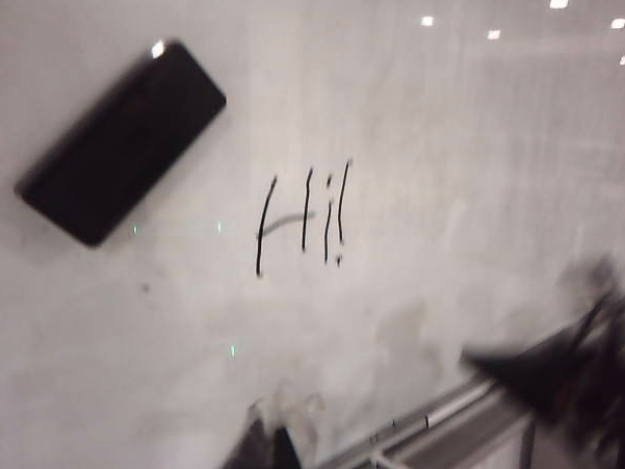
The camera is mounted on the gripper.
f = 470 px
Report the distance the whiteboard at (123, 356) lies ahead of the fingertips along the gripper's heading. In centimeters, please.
17.8 cm.
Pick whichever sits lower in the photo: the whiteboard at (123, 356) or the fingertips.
The fingertips.
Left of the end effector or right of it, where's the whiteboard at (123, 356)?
Left.
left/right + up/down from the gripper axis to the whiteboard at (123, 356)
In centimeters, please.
Left by 12.0 cm, then down by 14.1 cm.
